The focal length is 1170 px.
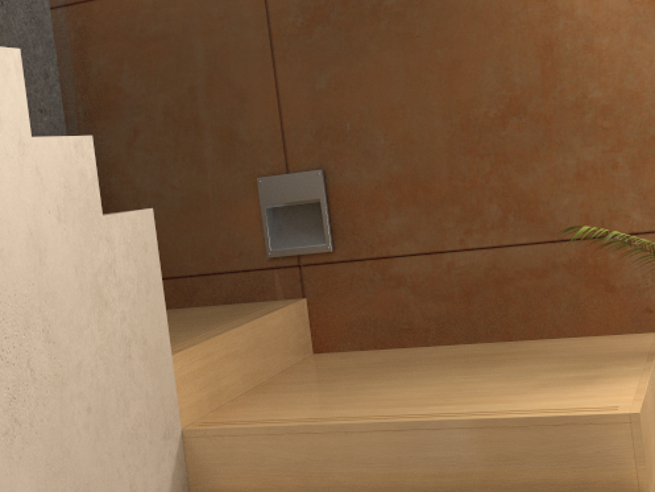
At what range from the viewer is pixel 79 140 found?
249 cm

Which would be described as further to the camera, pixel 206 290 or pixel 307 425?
pixel 206 290

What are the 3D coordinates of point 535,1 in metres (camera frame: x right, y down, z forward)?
(0.60, -0.71, 3.46)

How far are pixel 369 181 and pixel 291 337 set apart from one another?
0.54m

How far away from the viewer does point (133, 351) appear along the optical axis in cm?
264

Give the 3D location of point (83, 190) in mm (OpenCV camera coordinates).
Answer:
(-527, -119, 2491)

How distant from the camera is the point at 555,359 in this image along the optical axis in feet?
10.5

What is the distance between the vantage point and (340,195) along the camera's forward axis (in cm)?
370

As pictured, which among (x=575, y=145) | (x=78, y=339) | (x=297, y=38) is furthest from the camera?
(x=297, y=38)

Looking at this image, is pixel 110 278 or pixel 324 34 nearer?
pixel 110 278

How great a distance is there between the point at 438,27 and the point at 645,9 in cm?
58

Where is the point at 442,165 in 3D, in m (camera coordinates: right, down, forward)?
(0.34, -0.24, 3.59)

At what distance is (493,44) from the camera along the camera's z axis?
3506 millimetres

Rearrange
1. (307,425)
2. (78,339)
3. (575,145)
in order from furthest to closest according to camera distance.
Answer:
(575,145), (307,425), (78,339)

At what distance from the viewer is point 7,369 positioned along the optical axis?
2.16 m

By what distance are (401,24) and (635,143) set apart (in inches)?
30.3

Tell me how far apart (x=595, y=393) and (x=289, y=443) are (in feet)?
2.30

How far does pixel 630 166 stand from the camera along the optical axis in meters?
3.42

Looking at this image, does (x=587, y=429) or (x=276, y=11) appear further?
(x=276, y=11)

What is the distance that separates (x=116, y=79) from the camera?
12.8ft

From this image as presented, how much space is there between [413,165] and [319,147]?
31 cm

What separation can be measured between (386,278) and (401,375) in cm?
51

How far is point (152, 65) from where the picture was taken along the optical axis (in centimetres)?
385
